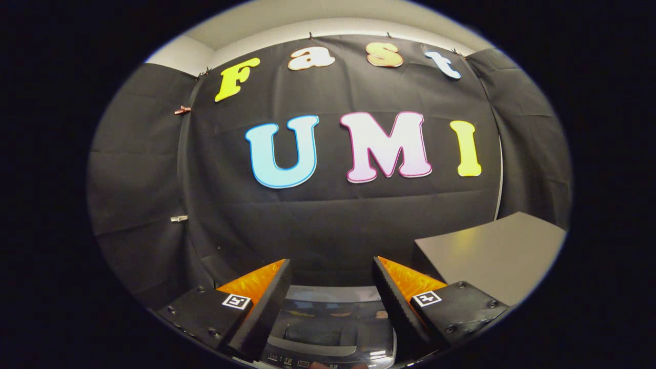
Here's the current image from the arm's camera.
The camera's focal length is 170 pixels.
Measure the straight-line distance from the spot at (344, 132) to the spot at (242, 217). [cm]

61.2cm

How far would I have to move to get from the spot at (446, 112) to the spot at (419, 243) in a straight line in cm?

72.5cm

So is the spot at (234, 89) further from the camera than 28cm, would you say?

yes

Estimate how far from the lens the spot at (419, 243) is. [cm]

28.0cm

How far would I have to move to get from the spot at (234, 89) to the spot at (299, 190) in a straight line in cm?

76.5cm

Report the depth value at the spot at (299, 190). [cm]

65.8cm

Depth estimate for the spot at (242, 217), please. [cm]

67.8cm

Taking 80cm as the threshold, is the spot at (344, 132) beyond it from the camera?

no

